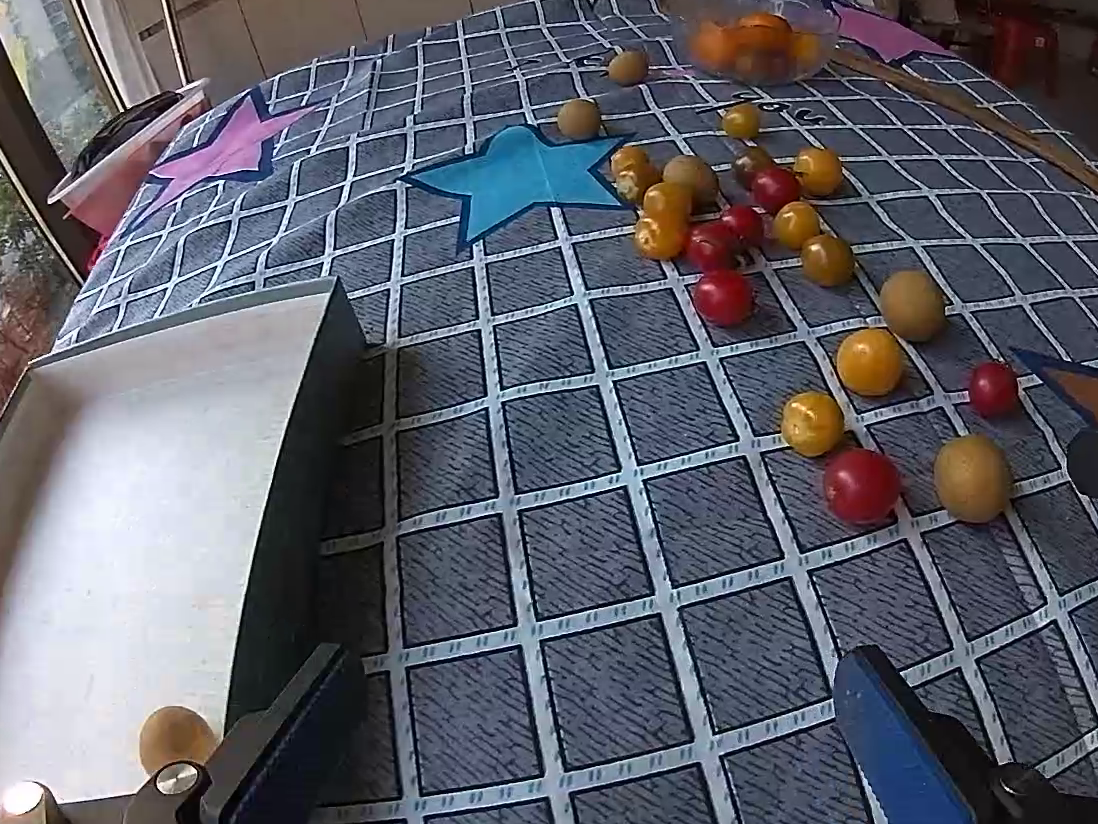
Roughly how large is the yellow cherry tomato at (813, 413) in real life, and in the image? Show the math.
Real size ≈ 2.0 cm
Endpoints: (813, 391), (813, 456)
Size in the image = 456 − 391 = 65 px
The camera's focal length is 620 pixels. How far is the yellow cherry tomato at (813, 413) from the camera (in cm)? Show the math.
Distance = focal length × real size / size in the image = 620 × 2.0 / 65 = 19.1 cm
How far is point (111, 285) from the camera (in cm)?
31.4
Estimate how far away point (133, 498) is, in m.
0.20
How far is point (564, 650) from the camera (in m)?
0.16
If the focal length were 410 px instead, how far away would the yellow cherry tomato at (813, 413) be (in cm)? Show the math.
Distance = focal length × real size / size in the image = 410 × 2.0 / 65 = 12.6 cm
